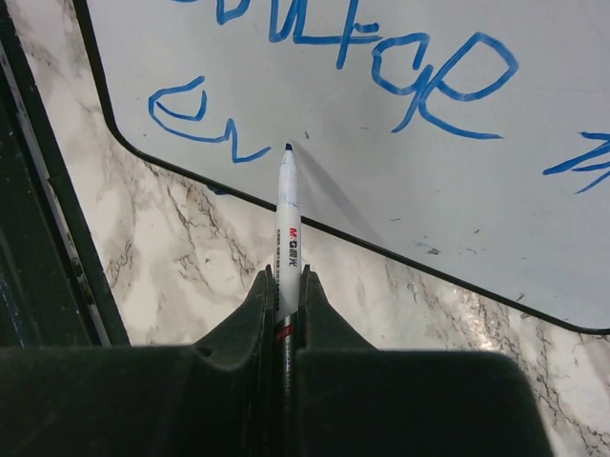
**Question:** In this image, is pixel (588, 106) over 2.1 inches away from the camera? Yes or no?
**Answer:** yes

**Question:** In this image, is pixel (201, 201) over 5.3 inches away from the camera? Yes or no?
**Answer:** yes

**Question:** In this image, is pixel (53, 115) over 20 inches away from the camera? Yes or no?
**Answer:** no

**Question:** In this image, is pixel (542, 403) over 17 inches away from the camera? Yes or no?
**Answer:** no

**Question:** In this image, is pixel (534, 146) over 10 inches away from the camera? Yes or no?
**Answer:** no

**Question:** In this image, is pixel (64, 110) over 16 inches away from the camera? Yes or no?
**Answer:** no

